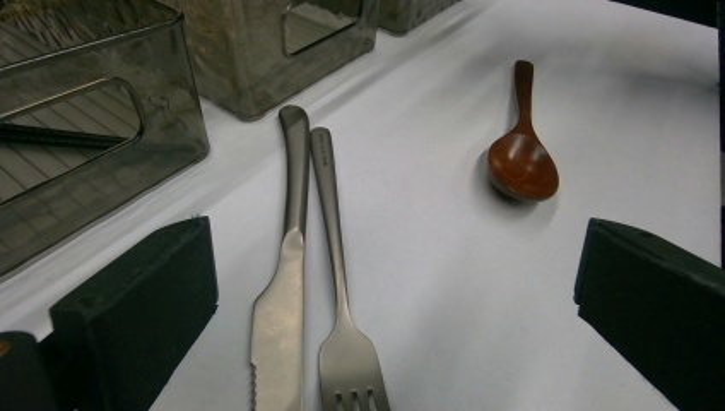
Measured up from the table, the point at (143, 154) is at 0.023 metres.
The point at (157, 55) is 0.065 metres above the table.
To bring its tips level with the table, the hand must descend 0.063 metres.
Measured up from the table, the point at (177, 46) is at 0.065 metres.
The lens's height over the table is 0.152 metres.
